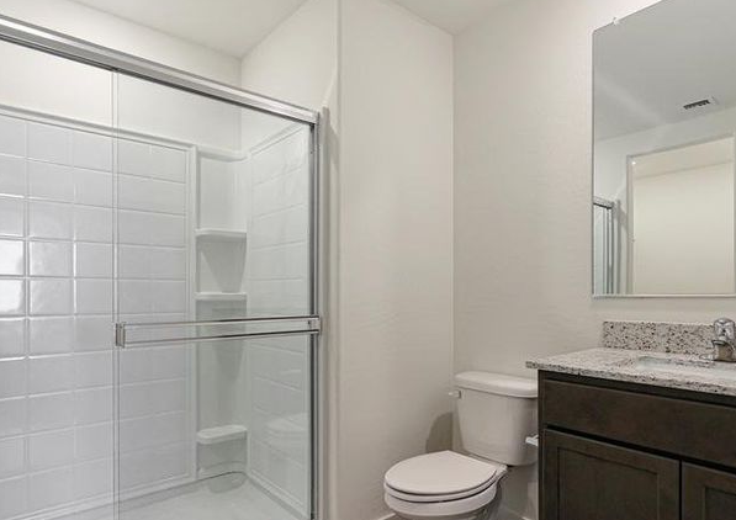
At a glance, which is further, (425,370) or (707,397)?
(425,370)

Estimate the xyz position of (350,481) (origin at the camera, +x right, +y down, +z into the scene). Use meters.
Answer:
(-0.07, 0.95, 1.98)

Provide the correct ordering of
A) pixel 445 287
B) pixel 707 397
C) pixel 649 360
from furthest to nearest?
pixel 445 287 → pixel 649 360 → pixel 707 397

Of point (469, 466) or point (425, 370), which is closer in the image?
point (469, 466)

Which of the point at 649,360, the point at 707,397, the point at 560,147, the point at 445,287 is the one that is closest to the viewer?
the point at 707,397

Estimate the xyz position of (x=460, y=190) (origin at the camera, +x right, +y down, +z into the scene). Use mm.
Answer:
(467, -342, 2469)

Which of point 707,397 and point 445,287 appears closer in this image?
point 707,397

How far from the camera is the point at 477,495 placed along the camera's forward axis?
167 centimetres

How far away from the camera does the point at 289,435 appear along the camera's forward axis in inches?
83.1

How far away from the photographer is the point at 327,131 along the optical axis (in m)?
2.13

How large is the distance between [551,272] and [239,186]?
1.39 m

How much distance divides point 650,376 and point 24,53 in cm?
269

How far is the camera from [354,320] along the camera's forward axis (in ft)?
6.72

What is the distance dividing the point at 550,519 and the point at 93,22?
9.40ft

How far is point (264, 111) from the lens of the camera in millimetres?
2045

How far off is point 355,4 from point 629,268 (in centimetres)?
157

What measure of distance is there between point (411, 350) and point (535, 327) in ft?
1.88

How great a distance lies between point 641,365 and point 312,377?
127 centimetres

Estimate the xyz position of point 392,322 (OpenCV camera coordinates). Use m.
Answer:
(0.11, 0.30, 2.19)

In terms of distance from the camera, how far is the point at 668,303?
1739 millimetres

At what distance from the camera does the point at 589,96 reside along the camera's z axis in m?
1.99

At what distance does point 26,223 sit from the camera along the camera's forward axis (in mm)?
2130

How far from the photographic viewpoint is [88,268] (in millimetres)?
2269
